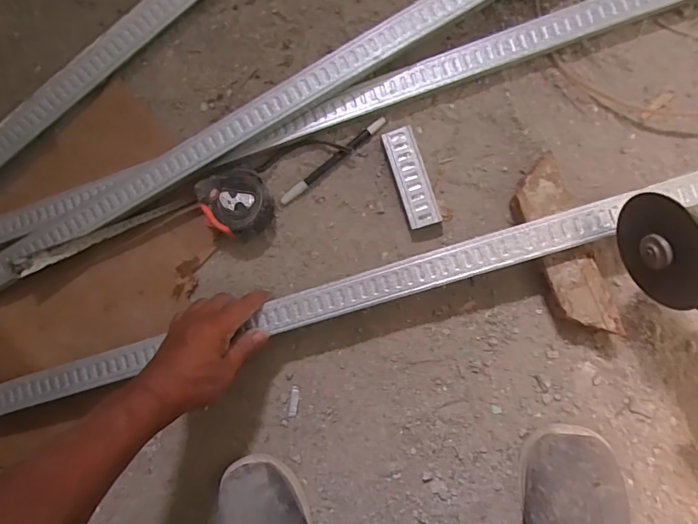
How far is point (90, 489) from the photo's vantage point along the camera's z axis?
0.303 metres

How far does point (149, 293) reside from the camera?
517mm

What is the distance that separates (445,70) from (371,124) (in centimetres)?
9.7

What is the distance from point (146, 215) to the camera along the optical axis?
19.45 inches

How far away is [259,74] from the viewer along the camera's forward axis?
0.523m

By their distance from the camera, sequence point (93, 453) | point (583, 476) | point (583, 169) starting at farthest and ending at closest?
point (583, 169) → point (583, 476) → point (93, 453)

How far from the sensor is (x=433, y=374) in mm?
492

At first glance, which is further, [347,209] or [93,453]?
[347,209]

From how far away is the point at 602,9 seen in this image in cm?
48.2

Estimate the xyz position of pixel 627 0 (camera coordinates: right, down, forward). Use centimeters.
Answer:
(29.1, -27.3, 48.0)

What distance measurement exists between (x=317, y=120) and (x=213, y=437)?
0.385 metres

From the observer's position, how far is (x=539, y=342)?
0.488 metres

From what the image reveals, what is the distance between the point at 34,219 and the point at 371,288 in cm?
41.5

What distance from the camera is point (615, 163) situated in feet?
1.630

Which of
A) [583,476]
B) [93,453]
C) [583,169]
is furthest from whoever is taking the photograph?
[583,169]

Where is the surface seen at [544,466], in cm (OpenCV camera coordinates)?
(18.8, 19.8, 43.9)

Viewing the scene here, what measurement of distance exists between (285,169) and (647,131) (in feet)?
1.306

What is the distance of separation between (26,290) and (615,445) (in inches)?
27.02

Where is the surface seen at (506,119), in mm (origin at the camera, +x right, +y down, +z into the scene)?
(175, -160, 506)

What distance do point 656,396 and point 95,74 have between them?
0.721m

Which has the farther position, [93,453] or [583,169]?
[583,169]

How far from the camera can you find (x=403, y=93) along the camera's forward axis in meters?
0.492

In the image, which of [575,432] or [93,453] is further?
[575,432]
